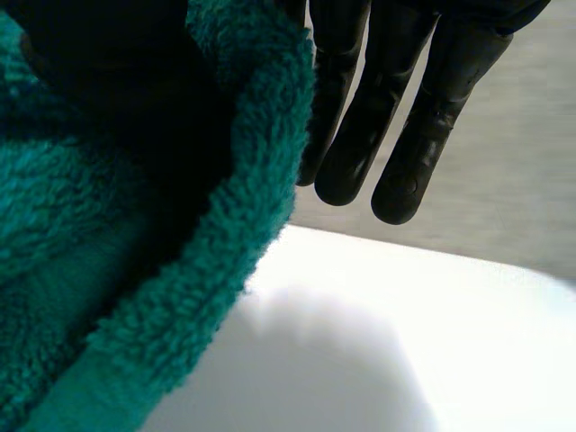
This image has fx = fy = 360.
Checking the surface at (340, 175) against the surface at (355, 212), the one with less depth is the surface at (340, 175).
The surface at (480, 129) sits 44.5cm from the camera.
The distance separating the surface at (480, 129) and the surface at (340, 175) is roughly 40.0cm.
The depth of the surface at (470, 315) is 28.6cm.
Measured from the camera, the surface at (570, 179) is 44.7cm away.
The camera sees the surface at (537, 198) at a depth of 45.6cm.
